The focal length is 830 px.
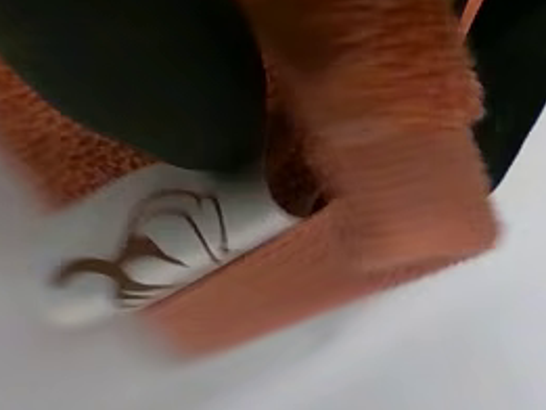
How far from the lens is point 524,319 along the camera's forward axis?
23.7 cm

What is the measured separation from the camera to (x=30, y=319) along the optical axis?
0.173 metres

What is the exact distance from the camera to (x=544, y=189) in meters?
0.248

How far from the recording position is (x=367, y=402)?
20.8 cm

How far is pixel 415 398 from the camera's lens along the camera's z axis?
215 mm

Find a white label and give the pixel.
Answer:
[143,256]

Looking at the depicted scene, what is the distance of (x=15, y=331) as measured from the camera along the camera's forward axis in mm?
171

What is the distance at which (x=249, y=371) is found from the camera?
194mm

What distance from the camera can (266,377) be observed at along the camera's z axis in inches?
7.70
